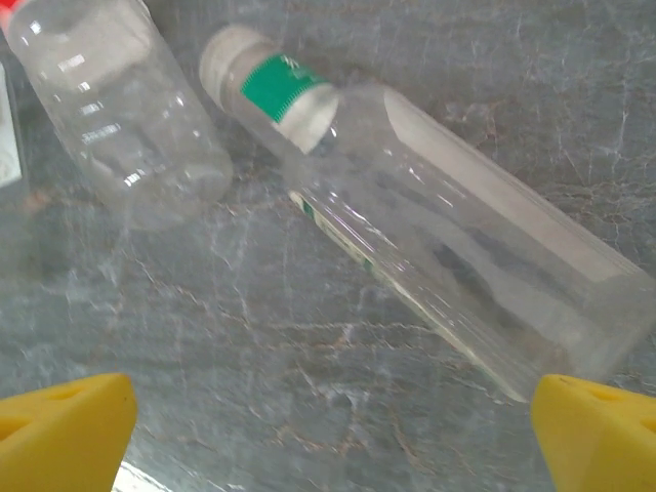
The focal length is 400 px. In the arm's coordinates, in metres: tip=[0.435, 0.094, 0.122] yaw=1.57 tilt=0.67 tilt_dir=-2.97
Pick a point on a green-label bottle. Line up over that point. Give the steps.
Green-label bottle: pixel (451, 246)
Going straight down, the gripper lands at: (361, 359)
Offset right in the picture ≈ 0.034 m
Offset up in the picture ≈ 0.041 m
Picture right, in the arm's axes = (cos(yaw), sin(yaw)) = (cos(1.57), sin(1.57)) = (0.001, 1.000)
Picture up, in the arm's axes = (-sin(yaw), cos(yaw)) = (-1.000, 0.001)
Move = offset right × picture right + offset up × picture up = 0.034 × (0.001, 1.000) + 0.041 × (-1.000, 0.001) = (-0.041, 0.034) m
Target = tip + move = (0.435, 0.094) + (-0.041, 0.034) = (0.394, 0.128) m
Length of the move = √((-0.041)² + 0.034²) = 0.053 m
Lined up before the move (within 0.02 m)? 0.053 ≥ 0.02, so no
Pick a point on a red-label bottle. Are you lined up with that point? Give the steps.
Red-label bottle: pixel (113, 101)
Going straight down, the gripper lands at: (361, 359)
Offset right in the picture ≈ -0.100 m
Offset up in the picture ≈ 0.107 m
Picture right, in the arm's axes = (cos(yaw), sin(yaw)) = (cos(1.57), sin(1.57)) = (0.001, 1.000)
Picture up, in the arm's axes = (-sin(yaw), cos(yaw)) = (-1.000, 0.001)
Move = offset right × picture right + offset up × picture up = -0.100 × (0.001, 1.000) + 0.107 × (-1.000, 0.001) = (-0.107, -0.100) m
Target = tip + move = (0.435, 0.094) + (-0.107, -0.100) = (0.328, -0.006) m
Length of the move = √((-0.107)² + (-0.100)²) = 0.146 m
Lined up (within 0.02 m)? 0.146 ≥ 0.02, so no
